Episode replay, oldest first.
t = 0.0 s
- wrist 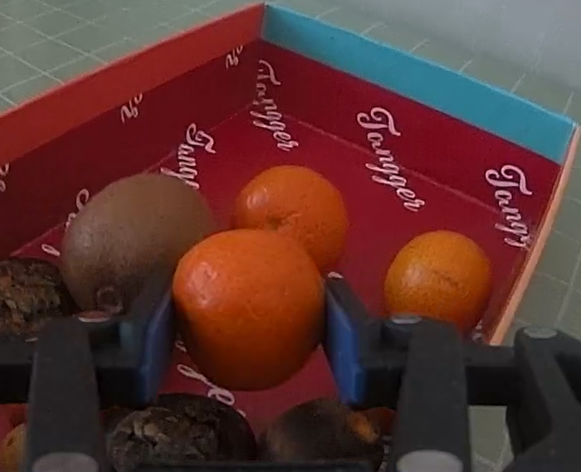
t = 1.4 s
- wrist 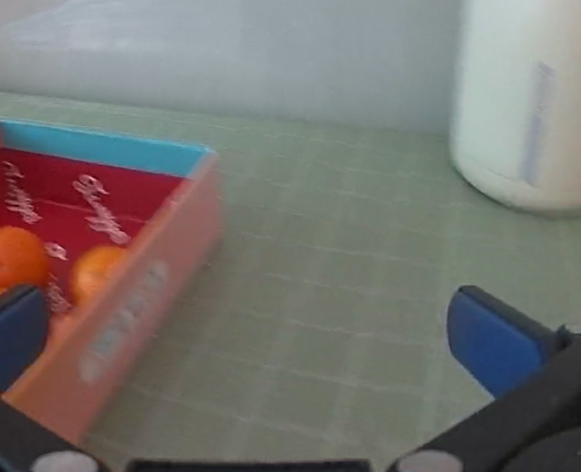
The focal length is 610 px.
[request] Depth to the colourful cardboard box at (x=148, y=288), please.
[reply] The colourful cardboard box at (x=148, y=288) has a depth from the camera of 28.4 centimeters.
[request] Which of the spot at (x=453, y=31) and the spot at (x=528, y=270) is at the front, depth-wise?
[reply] In the comparison between the spot at (x=453, y=31) and the spot at (x=528, y=270), the closer to the camera is the spot at (x=528, y=270).
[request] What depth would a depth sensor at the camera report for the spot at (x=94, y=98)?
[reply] The camera is separated from the spot at (x=94, y=98) by 59.4 centimeters.
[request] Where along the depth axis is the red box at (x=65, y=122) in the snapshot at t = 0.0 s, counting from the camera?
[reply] The depth at the red box at (x=65, y=122) in the snapshot at t = 0.0 s is 22.2 centimeters.
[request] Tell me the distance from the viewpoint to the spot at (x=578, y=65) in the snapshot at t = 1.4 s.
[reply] The distance between the lens and the spot at (x=578, y=65) in the snapshot at t = 1.4 s is 32.9 centimeters.
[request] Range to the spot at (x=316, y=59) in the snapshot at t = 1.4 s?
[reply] The spot at (x=316, y=59) in the snapshot at t = 1.4 s sits 50.9 centimeters from the camera.
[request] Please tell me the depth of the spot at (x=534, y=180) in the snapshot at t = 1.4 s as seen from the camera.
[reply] The estimated depth of the spot at (x=534, y=180) in the snapshot at t = 1.4 s from the camera is 37.2 centimeters.
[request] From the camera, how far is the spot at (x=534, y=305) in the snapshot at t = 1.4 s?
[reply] From where the picture was taken, the spot at (x=534, y=305) in the snapshot at t = 1.4 s is about 31.6 centimeters away.
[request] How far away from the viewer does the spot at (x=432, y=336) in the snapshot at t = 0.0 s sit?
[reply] Relative to the camera, the spot at (x=432, y=336) in the snapshot at t = 0.0 s sits at a depth of 9.3 centimeters.
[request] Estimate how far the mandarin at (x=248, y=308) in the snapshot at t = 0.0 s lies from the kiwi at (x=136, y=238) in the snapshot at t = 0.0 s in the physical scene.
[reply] A string stretched from the kiwi at (x=136, y=238) in the snapshot at t = 0.0 s to the mandarin at (x=248, y=308) in the snapshot at t = 0.0 s would measure 7.8 centimeters.
